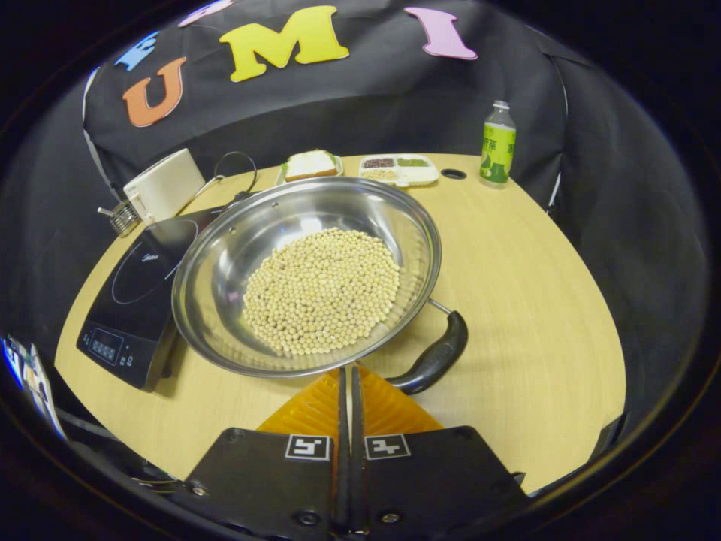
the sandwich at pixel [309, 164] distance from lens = 18.9in
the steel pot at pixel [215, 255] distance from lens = 10.4in
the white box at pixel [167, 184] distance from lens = 17.0in
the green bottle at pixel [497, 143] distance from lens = 12.8in
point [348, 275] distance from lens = 10.3in
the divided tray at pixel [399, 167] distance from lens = 18.4in
